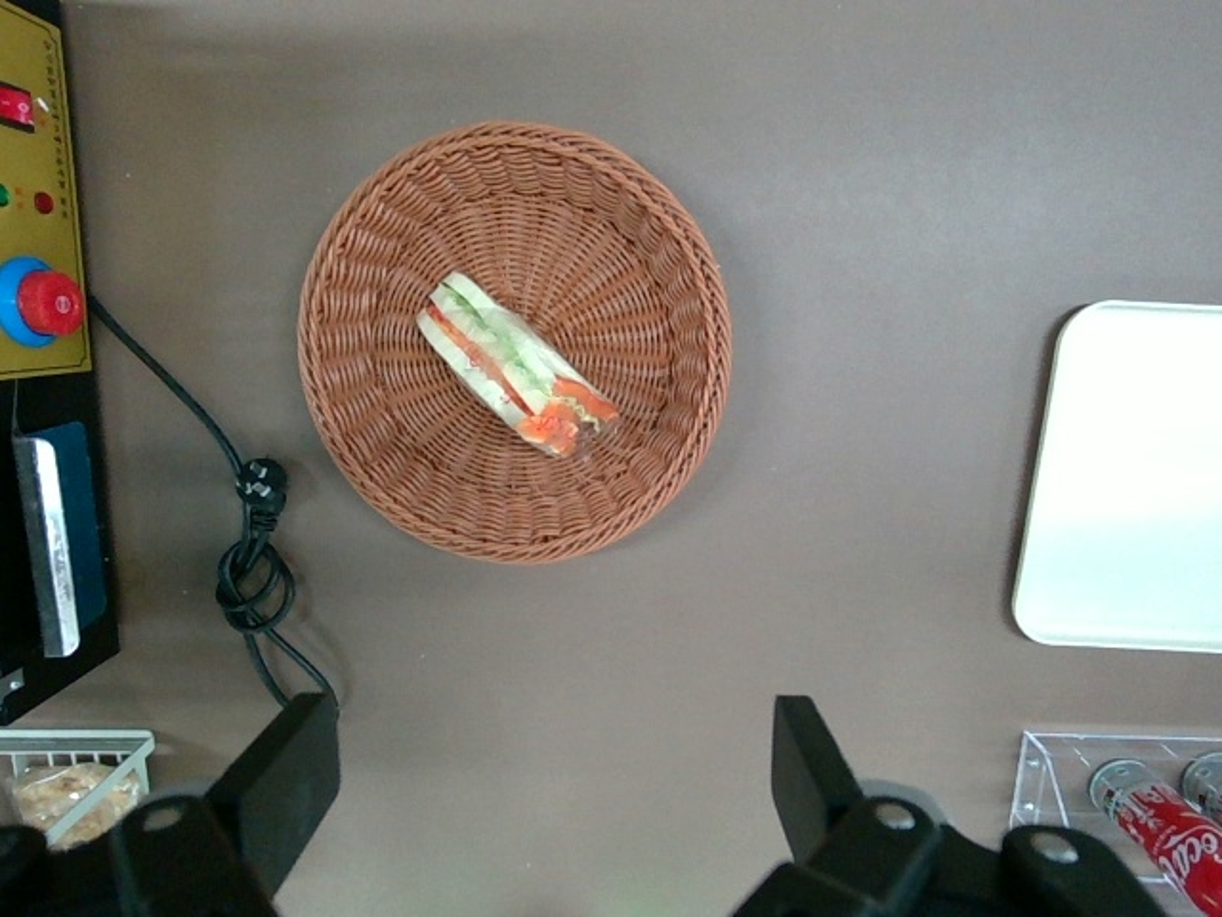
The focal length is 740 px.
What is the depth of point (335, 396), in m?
0.515
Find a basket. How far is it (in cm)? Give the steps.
Position in the image: (382, 249)
Opposite edges: (515, 125), (515, 562)
Apparent span = 562 − 125 = 437 px
Physical span ≈ 29.1 cm
Depth = focal length × physical span ÷ apparent span = 740 × 29.1 ÷ 437 = 49.3 cm
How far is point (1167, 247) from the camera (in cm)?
52.3
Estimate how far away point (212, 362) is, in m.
0.557
